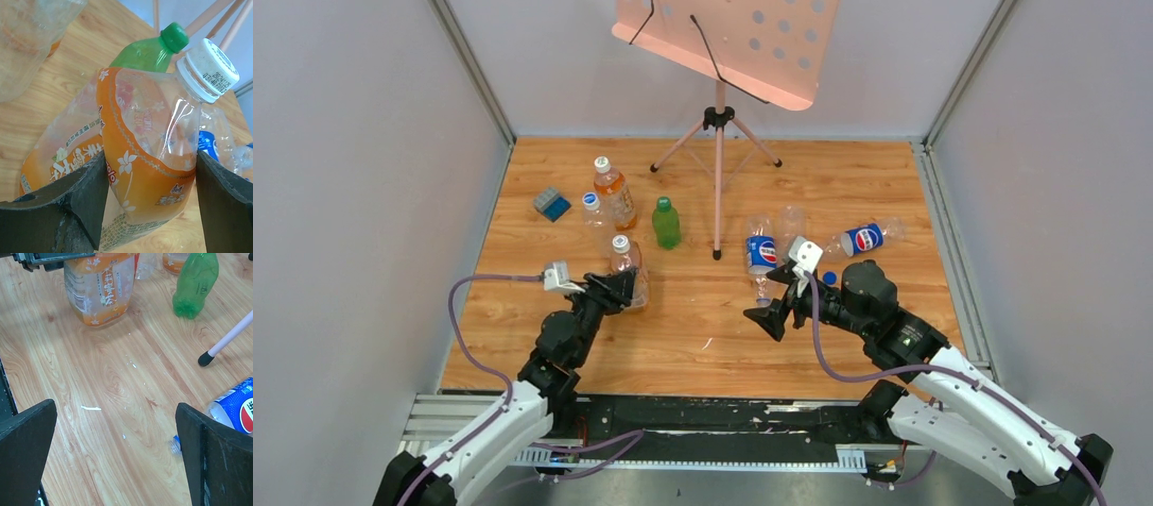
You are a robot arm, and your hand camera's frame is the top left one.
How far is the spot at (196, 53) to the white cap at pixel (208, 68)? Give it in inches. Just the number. 0.4
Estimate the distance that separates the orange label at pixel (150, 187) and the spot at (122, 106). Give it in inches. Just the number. 1.8
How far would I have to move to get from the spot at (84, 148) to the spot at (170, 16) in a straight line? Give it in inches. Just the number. 23.4
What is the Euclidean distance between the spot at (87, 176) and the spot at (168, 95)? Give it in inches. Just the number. 2.3
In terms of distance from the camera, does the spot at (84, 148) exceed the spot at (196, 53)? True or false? true
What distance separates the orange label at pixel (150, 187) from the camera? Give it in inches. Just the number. 4.6
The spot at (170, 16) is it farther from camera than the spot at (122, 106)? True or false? true
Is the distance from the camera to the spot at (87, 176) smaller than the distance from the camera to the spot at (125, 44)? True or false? true
